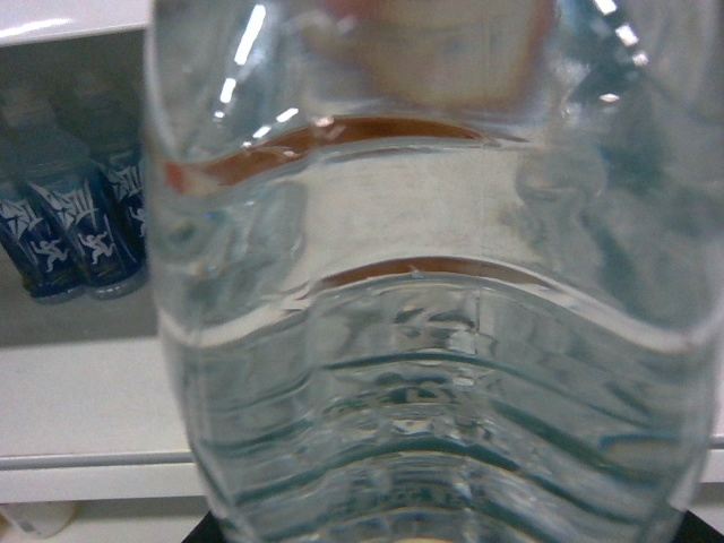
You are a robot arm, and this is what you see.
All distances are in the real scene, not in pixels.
Pixel (49,121) is how far from pixel (88,229)? As the crow flies, pixel (88,229) to pixel (49,121) is 108 mm.
Can you tell how far pixel (71,210) is from the camera? The depth of pixel (71,210) is 460 mm.
Tell me the distance from the viewpoint to pixel (88,229). The depth at pixel (88,229) is 474 mm.
